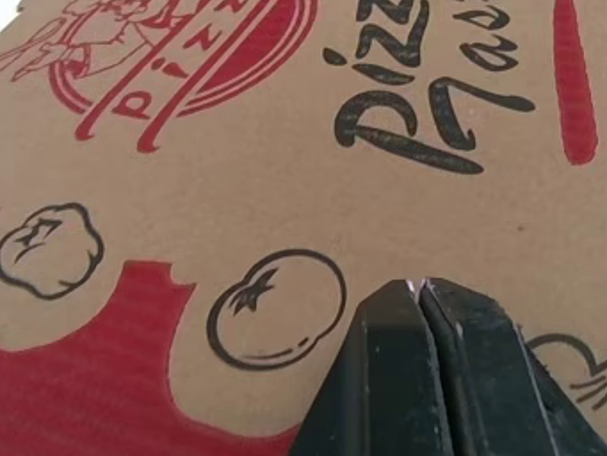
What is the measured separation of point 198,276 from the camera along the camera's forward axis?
4.58 inches

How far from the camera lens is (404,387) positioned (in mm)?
67

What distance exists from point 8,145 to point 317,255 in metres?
0.075

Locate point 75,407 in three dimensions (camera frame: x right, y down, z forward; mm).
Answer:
(-33, 26, 106)

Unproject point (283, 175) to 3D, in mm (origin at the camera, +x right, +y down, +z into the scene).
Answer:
(-3, -9, 126)

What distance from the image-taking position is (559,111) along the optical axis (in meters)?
0.125

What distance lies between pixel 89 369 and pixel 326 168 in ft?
0.169

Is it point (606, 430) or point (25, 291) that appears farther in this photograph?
point (25, 291)

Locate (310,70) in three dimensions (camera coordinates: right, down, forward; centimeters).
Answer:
(0.2, -3.2, 14.6)

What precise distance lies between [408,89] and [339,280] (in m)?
0.047

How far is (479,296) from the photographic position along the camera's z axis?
82mm

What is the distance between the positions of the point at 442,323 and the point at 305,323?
0.107 feet

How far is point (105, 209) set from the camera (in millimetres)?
130

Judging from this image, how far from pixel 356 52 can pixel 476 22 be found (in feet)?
0.086

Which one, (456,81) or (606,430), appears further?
(456,81)

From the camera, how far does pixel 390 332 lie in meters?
0.075

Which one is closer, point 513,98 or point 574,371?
point 574,371

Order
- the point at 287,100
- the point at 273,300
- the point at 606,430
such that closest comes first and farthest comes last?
the point at 606,430 < the point at 273,300 < the point at 287,100

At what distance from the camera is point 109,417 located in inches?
4.08

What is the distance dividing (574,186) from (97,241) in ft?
0.269

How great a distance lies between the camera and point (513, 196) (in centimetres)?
11.4

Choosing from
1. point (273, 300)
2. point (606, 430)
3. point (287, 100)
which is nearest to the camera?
point (606, 430)

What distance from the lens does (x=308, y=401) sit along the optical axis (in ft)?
0.321
